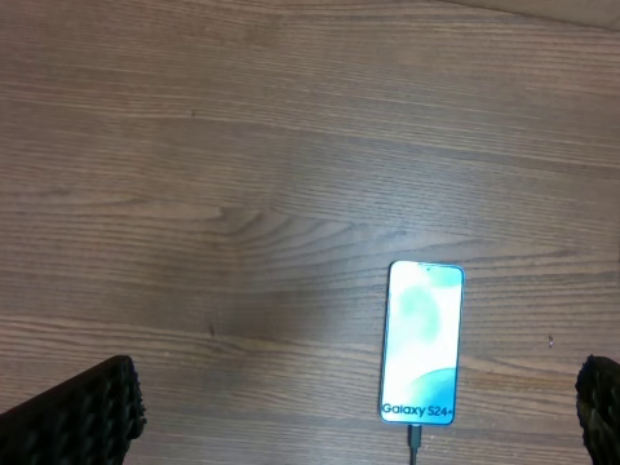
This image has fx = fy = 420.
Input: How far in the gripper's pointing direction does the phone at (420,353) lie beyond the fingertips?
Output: around 25.1 centimetres
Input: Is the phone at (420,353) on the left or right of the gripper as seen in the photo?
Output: right
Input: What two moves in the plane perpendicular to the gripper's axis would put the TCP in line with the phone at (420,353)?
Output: 7.1 centimetres to the right, then 21.8 centimetres down
